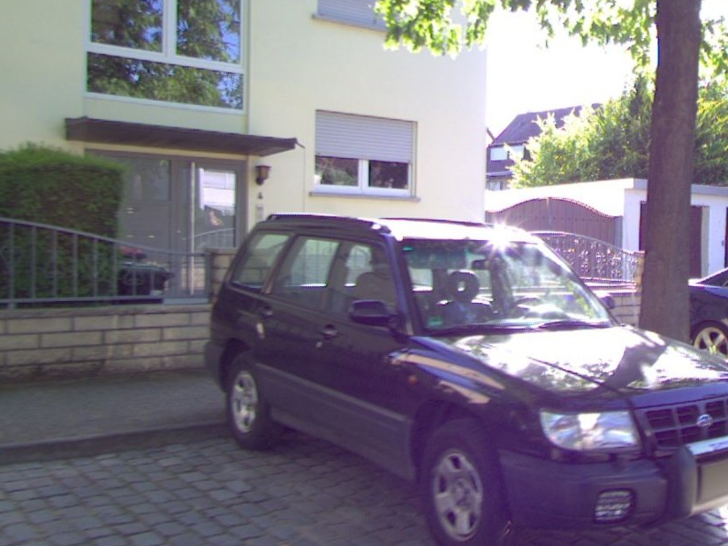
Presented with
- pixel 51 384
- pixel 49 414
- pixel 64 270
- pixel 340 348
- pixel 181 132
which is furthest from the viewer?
pixel 181 132

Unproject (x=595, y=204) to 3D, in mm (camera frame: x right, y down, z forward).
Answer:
(4876, -1389, 17991)

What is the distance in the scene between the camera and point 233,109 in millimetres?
14046

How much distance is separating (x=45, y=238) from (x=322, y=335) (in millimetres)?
3901

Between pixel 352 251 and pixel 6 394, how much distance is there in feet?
11.8

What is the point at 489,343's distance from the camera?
4.26 m

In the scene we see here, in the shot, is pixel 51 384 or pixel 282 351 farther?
pixel 51 384

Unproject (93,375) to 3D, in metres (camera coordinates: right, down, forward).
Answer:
(-2.32, 0.86, 8.30)

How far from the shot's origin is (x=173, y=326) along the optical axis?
8.60m

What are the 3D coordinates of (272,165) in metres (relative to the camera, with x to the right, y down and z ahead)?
(-1.38, -1.64, 14.32)

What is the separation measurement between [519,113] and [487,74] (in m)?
59.8

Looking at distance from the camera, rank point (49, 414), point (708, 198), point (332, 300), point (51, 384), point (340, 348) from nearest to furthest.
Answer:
point (340, 348) < point (332, 300) < point (49, 414) < point (51, 384) < point (708, 198)

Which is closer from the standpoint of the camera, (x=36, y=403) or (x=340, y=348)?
(x=340, y=348)

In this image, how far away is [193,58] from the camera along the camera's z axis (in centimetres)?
1373

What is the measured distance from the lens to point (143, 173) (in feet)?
44.2

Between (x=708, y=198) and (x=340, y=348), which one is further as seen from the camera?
(x=708, y=198)

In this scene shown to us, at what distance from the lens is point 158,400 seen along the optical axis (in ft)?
23.7

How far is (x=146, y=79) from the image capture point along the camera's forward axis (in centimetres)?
1435

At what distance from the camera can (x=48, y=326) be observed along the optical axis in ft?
26.6

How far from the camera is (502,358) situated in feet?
13.5

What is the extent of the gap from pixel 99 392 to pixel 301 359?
2.78 m

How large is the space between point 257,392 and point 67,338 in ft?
8.93

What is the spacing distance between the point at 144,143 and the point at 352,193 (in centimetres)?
340
